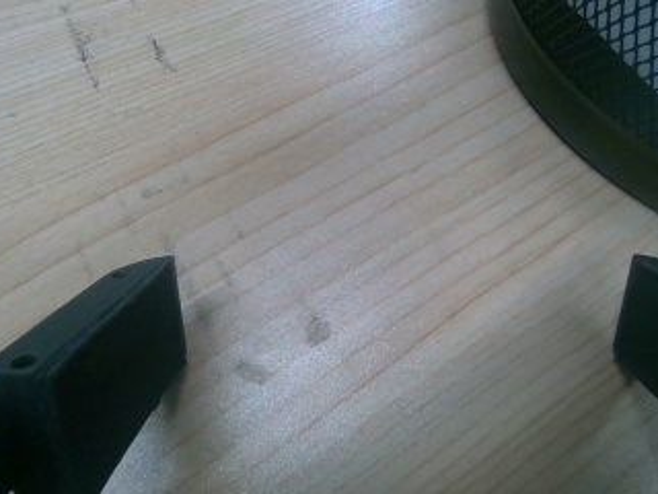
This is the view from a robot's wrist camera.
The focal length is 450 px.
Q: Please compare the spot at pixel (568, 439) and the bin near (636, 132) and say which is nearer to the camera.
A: The spot at pixel (568, 439).
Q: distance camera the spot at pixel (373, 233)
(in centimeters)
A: 15.8 centimeters.
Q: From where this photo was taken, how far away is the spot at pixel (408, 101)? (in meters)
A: 0.182 meters.
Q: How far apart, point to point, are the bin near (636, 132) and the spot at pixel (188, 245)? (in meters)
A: 0.165 meters.
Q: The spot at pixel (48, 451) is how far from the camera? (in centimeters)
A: 6.4 centimeters.
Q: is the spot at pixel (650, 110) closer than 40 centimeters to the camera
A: Yes.
